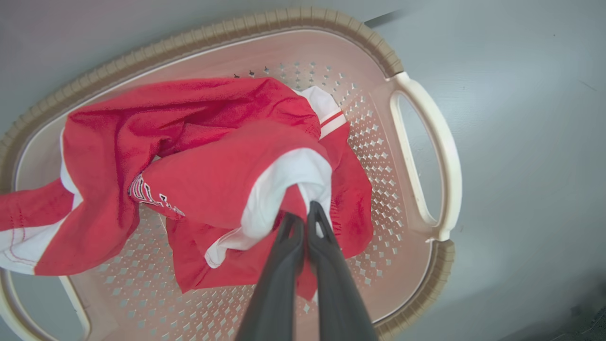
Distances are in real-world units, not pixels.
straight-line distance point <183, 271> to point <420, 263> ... 19.5 cm
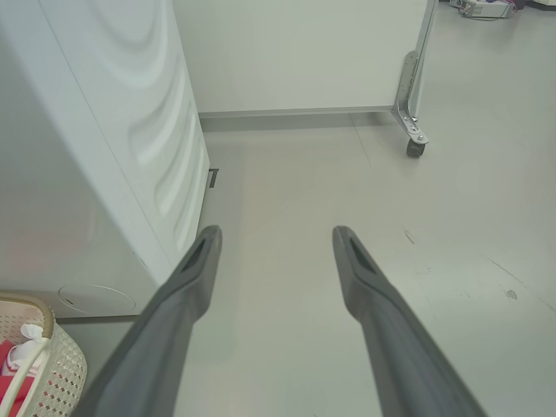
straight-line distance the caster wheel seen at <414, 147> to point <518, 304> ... 45.7 cm
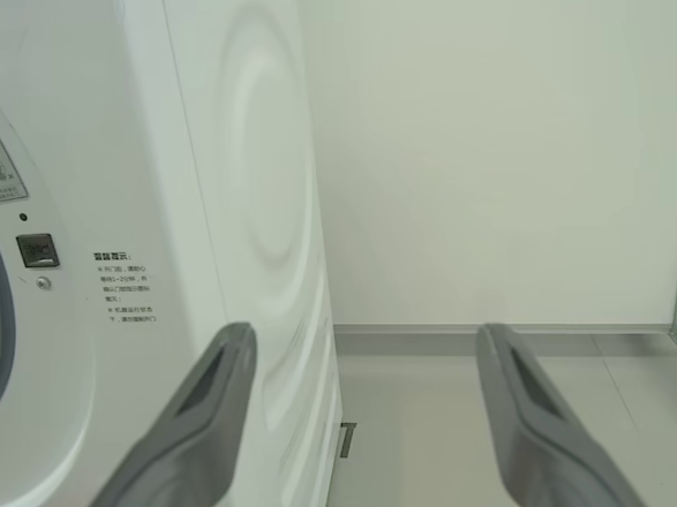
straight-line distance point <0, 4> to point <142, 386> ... 22.2 cm
